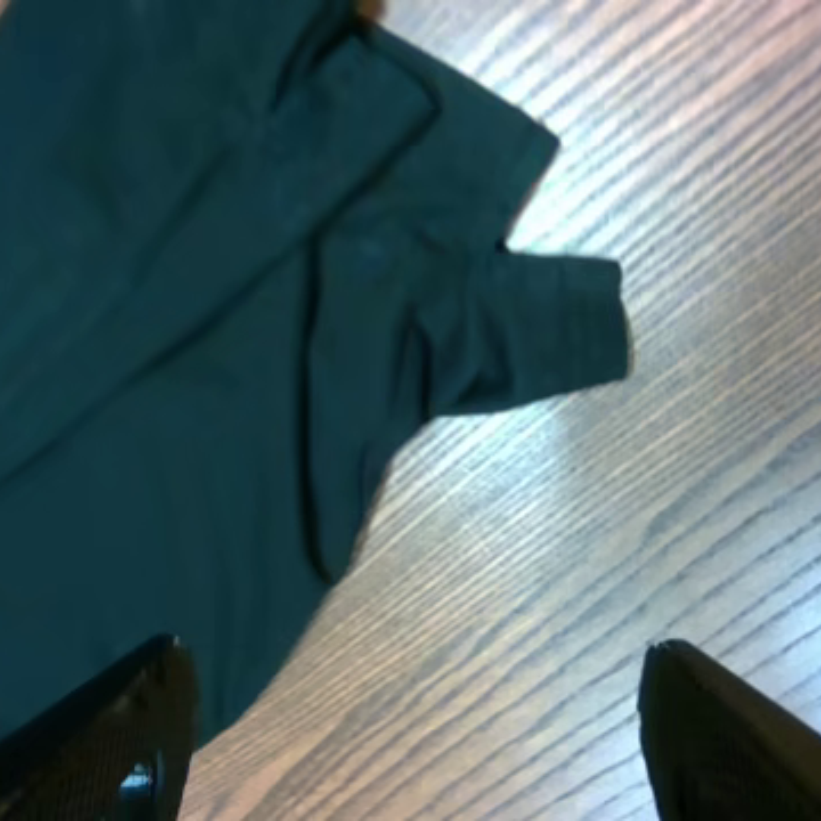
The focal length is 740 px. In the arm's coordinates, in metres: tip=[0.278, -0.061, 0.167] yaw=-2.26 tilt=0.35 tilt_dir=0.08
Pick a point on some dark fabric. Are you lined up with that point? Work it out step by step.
Dark fabric: pixel (165, 288)
Where the gripper would land: (538, 418)
Offset right in the picture ≈ -0.146 m
Offset up in the picture ≈ 0.044 m
Picture right, in the arm's axes = (cos(yaw), sin(yaw)) = (cos(-2.26), sin(-2.26)) = (-0.636, -0.772)
Picture up, in the arm's axes = (-sin(yaw), cos(yaw)) = (0.772, -0.636)
Move = offset right × picture right + offset up × picture up = -0.146 × (-0.636, -0.772) + 0.044 × (0.772, -0.636) = (0.127, 0.085) m
New position = tip + move = (0.278, -0.061) + (0.127, 0.085) = (0.405, 0.024) m
Length of the move = √(0.127² + 0.085²) = 0.153 m
Lined up (within 0.02 m)? 0.153 ≥ 0.02, so no
